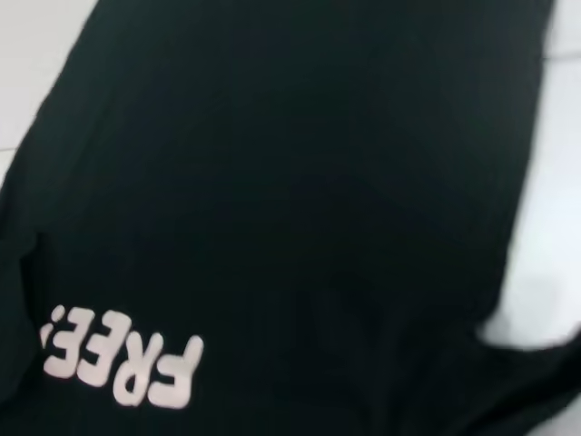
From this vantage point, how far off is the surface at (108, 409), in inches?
15.1 inches
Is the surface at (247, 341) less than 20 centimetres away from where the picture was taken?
Nope
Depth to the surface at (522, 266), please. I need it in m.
0.288 metres
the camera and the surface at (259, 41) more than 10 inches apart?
Yep
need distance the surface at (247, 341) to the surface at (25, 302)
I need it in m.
0.241 metres
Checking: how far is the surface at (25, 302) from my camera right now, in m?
0.481 metres
